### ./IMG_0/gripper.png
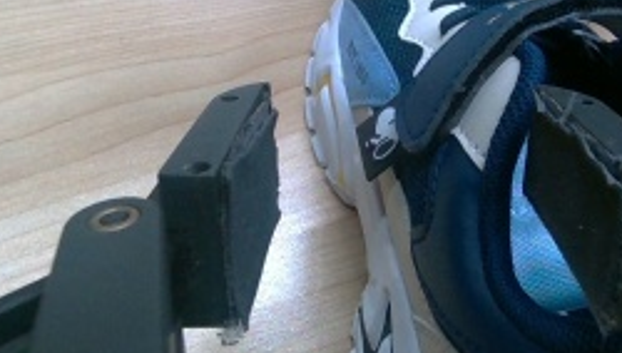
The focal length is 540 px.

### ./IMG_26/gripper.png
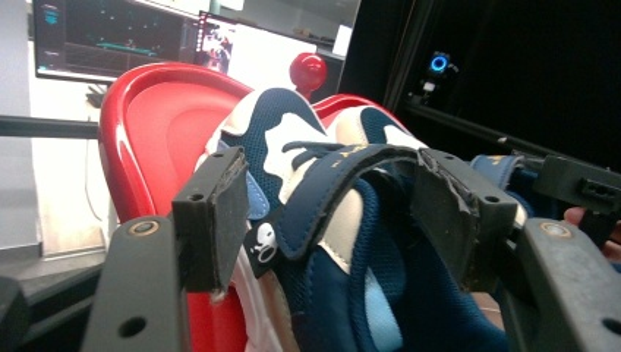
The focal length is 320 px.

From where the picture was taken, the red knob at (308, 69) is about 0.26m away.
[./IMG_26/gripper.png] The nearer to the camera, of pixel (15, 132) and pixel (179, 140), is pixel (179, 140).
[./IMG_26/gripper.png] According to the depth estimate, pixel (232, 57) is 1.65m from the camera.
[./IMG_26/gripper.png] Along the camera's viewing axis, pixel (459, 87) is 1.32m out.
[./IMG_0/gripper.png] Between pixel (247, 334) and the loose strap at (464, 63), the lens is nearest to the loose strap at (464, 63).
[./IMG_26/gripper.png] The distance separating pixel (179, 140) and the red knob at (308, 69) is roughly 0.12m.
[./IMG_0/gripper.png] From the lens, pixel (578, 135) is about 0.08m away.
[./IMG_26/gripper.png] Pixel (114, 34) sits 1.25m from the camera.
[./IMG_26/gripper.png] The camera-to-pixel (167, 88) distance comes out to 0.22m.
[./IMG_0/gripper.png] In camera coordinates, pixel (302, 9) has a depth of 0.23m.
